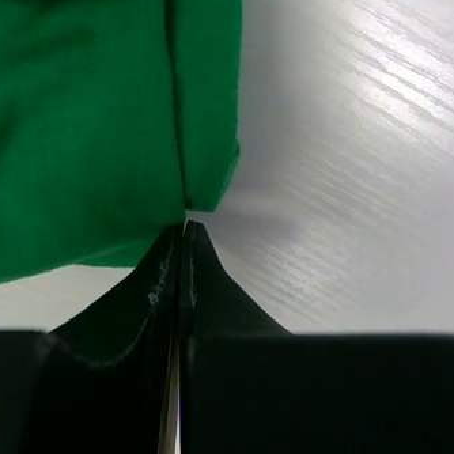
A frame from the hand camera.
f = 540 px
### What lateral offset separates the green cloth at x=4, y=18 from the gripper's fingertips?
It's 41 mm to the left.

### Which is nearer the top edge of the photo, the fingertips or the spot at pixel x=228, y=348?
The fingertips are nearer the top of the photo than the spot at pixel x=228, y=348.

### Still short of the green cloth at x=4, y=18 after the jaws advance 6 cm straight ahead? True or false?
false

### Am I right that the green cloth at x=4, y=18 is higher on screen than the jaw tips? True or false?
True.

